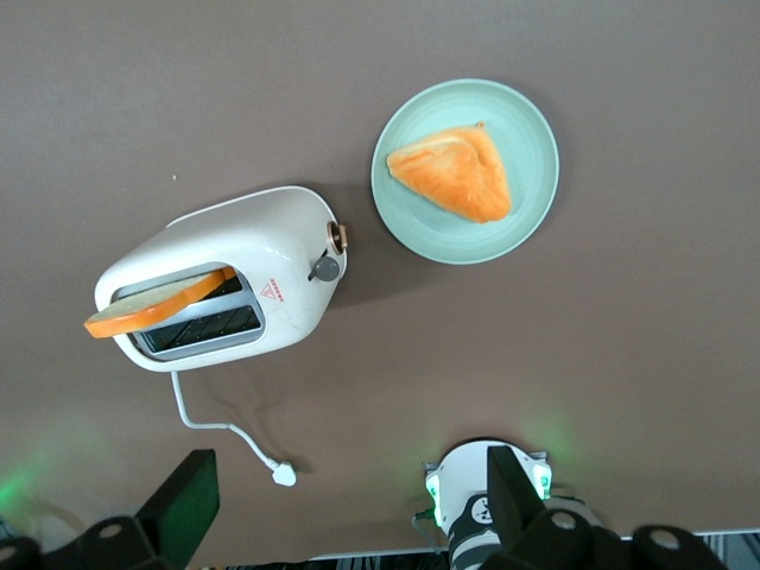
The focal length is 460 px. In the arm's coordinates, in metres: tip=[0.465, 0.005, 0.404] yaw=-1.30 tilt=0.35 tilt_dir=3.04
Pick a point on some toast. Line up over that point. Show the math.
Toast: pixel (455, 175)
Going straight down, the gripper lands at: (420, 184)
Gap right in the image ≈ 0.036 m
Gap up in the image ≈ 0.012 m
Image right, in the arm's axes = (cos(yaw), sin(yaw)) = (cos(-1.30), sin(-1.30)) = (0.267, -0.964)
Image up, in the arm's axes = (-sin(yaw), cos(yaw)) = (0.964, 0.267)
Move = gap right × image right + gap up × image up = 0.036 × (0.267, -0.964) + 0.012 × (0.964, 0.267) = (0.021, -0.032) m
New position = tip + move = (0.465, 0.005) + (0.021, -0.032) = (0.486, -0.027) m
Length of the move = √(0.021² + (-0.032)²) = 0.038 m
Lined up already (within 0.02 m)? 0.038 ≥ 0.02, so no
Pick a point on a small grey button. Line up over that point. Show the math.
Small grey button: pixel (324, 271)
Going straight down, the gripper lands at: (420, 184)
Gap right in the image ≈ -0.082 m
Gap up in the image ≈ -0.057 m
Image right, in the arm's axes = (cos(yaw), sin(yaw)) = (cos(-1.30), sin(-1.30)) = (0.267, -0.964)
Image up, in the arm's axes = (-sin(yaw), cos(yaw)) = (0.964, 0.267)
Move = gap right × image right + gap up × image up = -0.082 × (0.267, -0.964) + (-0.057) × (0.964, 0.267) = (-0.077, 0.064) m
New position = tip + move = (0.465, 0.005) + (-0.077, 0.064) = (0.388, 0.069) m
Length of the move = √((-0.077)² + 0.064²) = 0.100 m
Lined up already (within 0.02 m)? 0.100 ≥ 0.02, so no
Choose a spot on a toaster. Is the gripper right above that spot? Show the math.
Toaster: pixel (276, 244)
Going straight down, the gripper lands at: (420, 184)
Gap right in the image ≈ -0.121 m
Gap up in the image ≈ -0.027 m
Image right, in the arm's axes = (cos(yaw), sin(yaw)) = (cos(-1.30), sin(-1.30)) = (0.267, -0.964)
Image up, in the arm's axes = (-sin(yaw), cos(yaw)) = (0.964, 0.267)
Move = gap right × image right + gap up × image up = -0.121 × (0.267, -0.964) + (-0.027) × (0.964, 0.267) = (-0.058, 0.109) m
New position = tip + move = (0.465, 0.005) + (-0.058, 0.109) = (0.407, 0.114) m
Length of the move = √((-0.058)² + 0.109²) = 0.123 m
Lined up (within 0.02 m)? 0.123 ≥ 0.02, so no
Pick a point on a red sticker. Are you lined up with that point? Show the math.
Red sticker: pixel (273, 289)
Going straight down, the gripper lands at: (420, 184)
Gap right in the image ≈ -0.125 m
Gap up in the image ≈ -0.067 m
Image right, in the arm's axes = (cos(yaw), sin(yaw)) = (cos(-1.30), sin(-1.30)) = (0.267, -0.964)
Image up, in the arm's axes = (-sin(yaw), cos(yaw)) = (0.964, 0.267)
Move = gap right × image right + gap up × image up = -0.125 × (0.267, -0.964) + (-0.067) × (0.964, 0.267) = (-0.098, 0.103) m
New position = tip + move = (0.465, 0.005) + (-0.098, 0.103) = (0.367, 0.108) m
Length of the move = √((-0.098)² + 0.103²) = 0.142 m
Lined up (within 0.02 m)? 0.142 ≥ 0.02, so no
